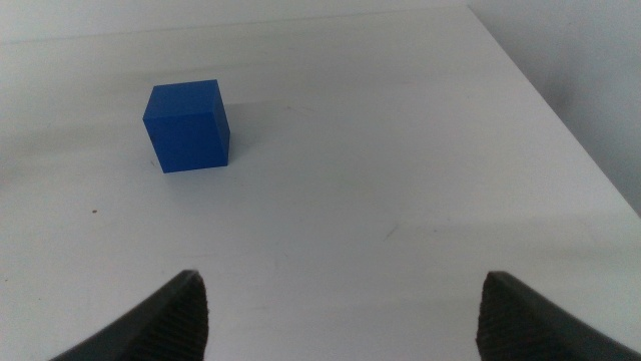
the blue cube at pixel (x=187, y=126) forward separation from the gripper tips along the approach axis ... 23 centimeters
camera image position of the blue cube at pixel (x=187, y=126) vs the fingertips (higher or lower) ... higher
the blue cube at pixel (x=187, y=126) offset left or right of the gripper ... left 11 centimeters
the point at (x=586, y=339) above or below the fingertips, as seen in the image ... below
